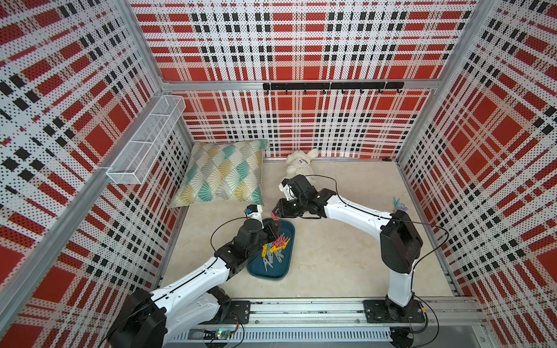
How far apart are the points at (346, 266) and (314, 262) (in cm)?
13.0
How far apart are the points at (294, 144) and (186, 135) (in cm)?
58.0
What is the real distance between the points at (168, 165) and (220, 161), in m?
0.24
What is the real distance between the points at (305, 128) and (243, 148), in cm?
34.3
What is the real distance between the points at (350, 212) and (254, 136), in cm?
78.0
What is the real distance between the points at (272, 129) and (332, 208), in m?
0.68
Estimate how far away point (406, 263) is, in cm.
48.5
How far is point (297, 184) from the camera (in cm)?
68.1
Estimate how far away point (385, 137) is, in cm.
117.6
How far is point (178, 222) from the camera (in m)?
1.05
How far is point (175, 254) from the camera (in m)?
0.89
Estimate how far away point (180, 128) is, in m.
1.06
